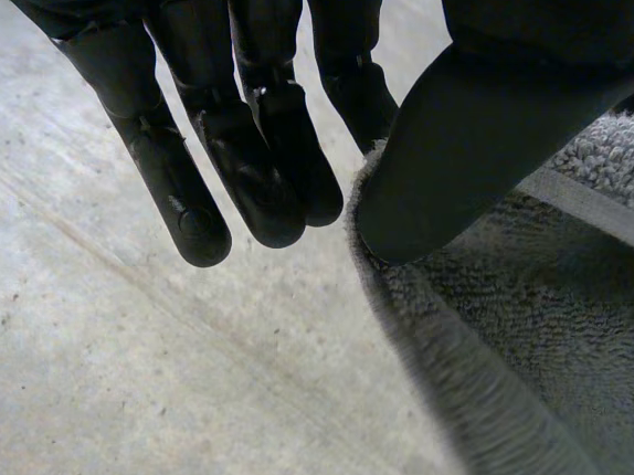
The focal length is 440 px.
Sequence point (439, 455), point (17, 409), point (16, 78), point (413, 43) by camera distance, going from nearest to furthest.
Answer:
1. point (17, 409)
2. point (439, 455)
3. point (16, 78)
4. point (413, 43)

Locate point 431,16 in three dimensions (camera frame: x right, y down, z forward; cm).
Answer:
(32.0, -62.0, 121.9)

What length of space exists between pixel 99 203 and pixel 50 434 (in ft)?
1.27

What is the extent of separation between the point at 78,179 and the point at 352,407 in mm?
640

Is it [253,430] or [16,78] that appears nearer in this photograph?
[253,430]

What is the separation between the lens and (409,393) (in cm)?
75.3

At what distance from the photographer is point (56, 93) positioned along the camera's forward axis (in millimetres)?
875

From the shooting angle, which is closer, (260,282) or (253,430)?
(253,430)

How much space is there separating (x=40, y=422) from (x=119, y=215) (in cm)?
35.3

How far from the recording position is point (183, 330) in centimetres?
72.3

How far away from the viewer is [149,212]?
80.8cm

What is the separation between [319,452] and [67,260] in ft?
1.72

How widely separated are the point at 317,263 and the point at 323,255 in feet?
0.07

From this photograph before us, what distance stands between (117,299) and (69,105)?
0.42m

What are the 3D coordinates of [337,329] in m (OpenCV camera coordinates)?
(0.037, 0.168, 0.783)

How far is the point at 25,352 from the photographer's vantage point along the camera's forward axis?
0.66 m

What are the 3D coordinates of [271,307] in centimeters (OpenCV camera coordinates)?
(-8.2, 12.6, 77.5)

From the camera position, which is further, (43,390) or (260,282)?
(260,282)

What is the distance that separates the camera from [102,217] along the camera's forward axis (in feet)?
2.57

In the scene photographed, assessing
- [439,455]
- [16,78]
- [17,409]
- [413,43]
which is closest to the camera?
[17,409]

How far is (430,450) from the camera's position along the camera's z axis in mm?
714

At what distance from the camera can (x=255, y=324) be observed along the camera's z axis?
0.76 metres

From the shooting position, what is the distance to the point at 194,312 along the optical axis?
0.74 metres
